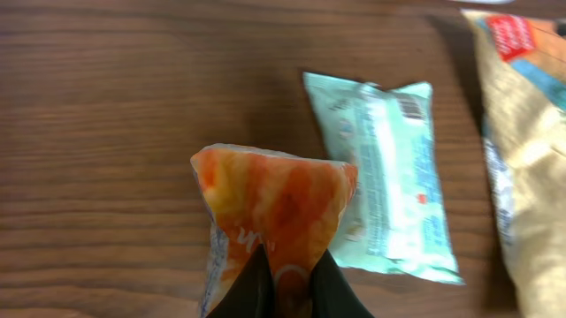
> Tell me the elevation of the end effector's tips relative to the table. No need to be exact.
~82 mm.
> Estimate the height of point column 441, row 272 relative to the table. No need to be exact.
~22 mm.
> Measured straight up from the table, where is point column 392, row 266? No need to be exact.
~27 mm.
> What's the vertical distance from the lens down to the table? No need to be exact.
~183 mm.
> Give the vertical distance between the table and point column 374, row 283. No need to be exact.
~0 mm.
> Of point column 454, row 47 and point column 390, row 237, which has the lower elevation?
Point column 454, row 47.
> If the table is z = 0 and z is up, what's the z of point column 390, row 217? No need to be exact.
~37 mm.
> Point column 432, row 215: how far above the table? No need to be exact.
~33 mm.
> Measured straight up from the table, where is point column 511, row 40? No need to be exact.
~51 mm.
